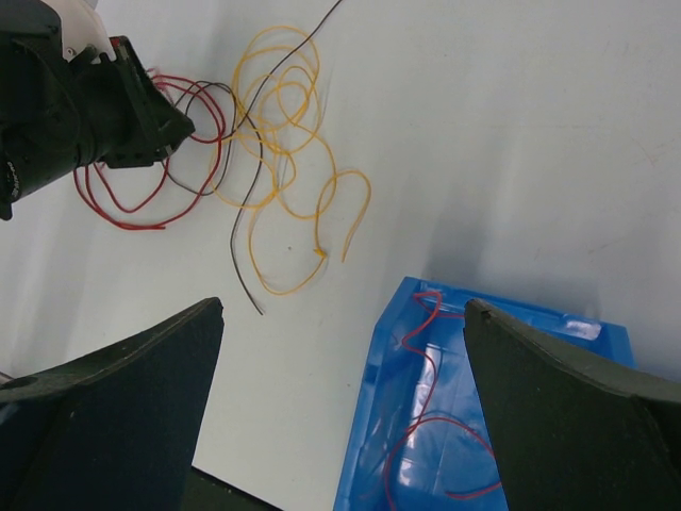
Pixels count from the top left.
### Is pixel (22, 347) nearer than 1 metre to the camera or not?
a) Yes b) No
a

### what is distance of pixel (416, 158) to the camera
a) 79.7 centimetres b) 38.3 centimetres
b

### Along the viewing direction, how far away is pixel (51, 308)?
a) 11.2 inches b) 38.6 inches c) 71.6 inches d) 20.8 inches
d

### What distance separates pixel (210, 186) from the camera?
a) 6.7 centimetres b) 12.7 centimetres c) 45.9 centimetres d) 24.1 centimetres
c

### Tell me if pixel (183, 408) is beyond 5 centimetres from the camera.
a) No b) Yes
b

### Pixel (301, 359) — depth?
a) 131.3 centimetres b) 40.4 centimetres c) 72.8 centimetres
b

